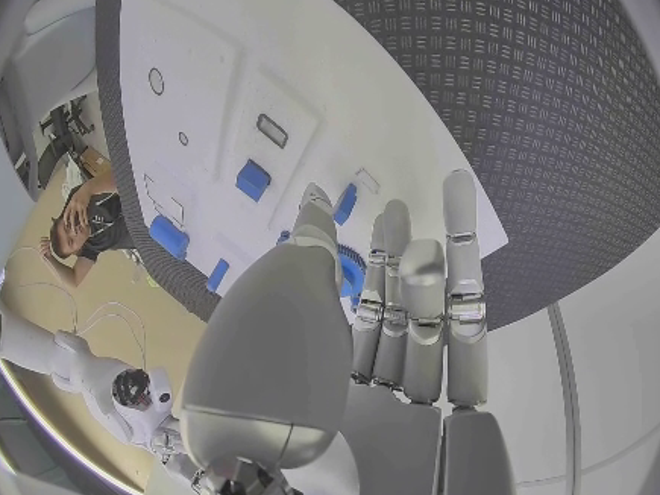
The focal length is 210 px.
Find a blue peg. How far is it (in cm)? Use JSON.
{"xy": [255, 178], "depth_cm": 14.7}
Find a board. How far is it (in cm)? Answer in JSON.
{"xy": [208, 67], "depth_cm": 10.5}
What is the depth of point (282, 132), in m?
0.129
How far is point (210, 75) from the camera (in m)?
0.108
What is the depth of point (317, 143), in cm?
13.7
